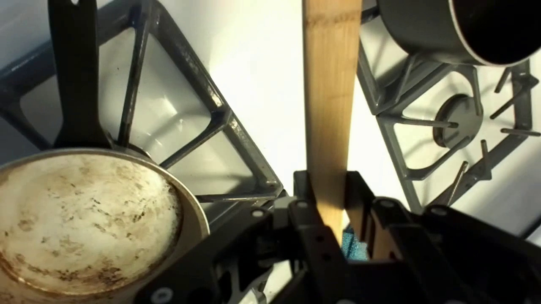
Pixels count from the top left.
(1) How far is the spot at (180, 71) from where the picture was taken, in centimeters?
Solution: Approx. 28.2 centimeters
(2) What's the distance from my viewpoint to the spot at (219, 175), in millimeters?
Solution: Approx. 337 millimeters
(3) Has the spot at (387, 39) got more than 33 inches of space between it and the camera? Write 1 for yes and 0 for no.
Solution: 0
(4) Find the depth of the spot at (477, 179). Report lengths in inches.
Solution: Approx. 20.1 inches
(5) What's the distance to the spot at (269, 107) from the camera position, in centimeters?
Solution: Approx. 32.5 centimeters
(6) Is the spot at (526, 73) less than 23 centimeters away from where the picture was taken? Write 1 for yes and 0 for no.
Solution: 0
